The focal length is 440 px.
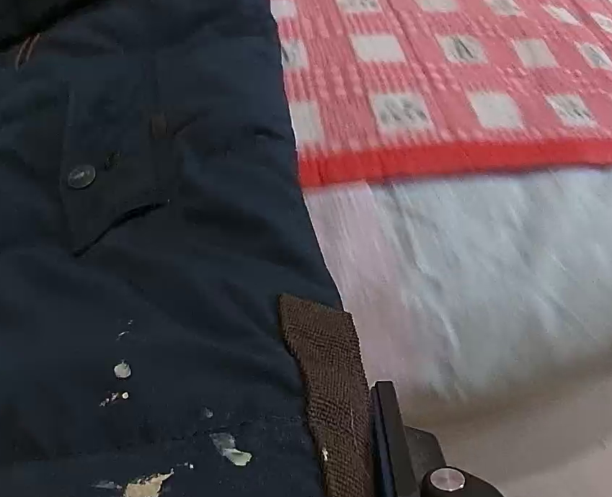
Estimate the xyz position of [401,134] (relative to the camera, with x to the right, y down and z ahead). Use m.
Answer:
(0.068, -0.084, 0.309)

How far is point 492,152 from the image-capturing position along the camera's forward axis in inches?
11.93

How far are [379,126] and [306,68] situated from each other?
83 millimetres

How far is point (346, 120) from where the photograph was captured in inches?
12.37

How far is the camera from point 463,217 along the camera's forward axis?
283mm

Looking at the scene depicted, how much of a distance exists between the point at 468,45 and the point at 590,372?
29.8 cm

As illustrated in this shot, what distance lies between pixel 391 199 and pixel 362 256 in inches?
1.82

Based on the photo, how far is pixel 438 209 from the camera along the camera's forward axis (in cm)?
28.5

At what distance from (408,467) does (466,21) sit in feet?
1.39

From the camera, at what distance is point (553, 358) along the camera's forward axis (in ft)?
0.83

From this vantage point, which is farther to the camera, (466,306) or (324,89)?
(324,89)

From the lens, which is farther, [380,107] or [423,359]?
[380,107]

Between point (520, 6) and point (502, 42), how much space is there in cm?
9.1

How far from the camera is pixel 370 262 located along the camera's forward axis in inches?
10.62

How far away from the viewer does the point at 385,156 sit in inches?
11.85

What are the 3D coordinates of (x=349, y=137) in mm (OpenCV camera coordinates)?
(30, -80, 308)

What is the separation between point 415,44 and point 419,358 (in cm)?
27.1

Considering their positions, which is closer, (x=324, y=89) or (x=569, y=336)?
(x=569, y=336)

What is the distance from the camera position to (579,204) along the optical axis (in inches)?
11.24

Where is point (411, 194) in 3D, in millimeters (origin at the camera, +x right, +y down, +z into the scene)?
(70, -37, 290)

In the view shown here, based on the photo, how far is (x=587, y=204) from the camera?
28.6cm
